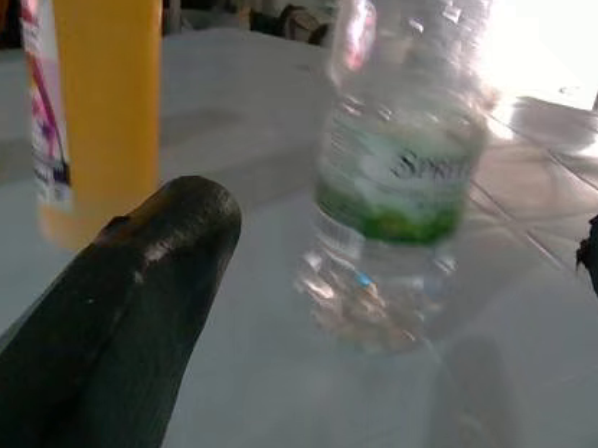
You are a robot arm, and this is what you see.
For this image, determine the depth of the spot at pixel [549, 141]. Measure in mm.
516
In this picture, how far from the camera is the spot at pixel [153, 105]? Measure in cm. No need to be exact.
26
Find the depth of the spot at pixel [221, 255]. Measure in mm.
97
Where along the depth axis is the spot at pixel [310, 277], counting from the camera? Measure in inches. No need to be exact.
9
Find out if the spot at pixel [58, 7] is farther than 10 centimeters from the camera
Yep
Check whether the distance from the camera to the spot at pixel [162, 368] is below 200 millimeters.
Yep
